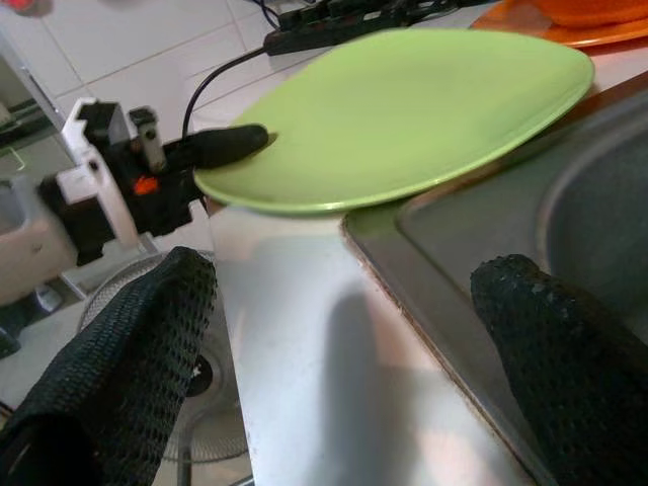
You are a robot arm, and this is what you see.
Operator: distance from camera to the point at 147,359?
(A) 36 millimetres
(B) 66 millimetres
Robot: B
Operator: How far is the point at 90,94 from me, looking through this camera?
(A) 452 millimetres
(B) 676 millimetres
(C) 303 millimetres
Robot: B
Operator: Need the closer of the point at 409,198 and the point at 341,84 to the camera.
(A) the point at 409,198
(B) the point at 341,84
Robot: A
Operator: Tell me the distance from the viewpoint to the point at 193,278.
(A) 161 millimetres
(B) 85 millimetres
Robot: B
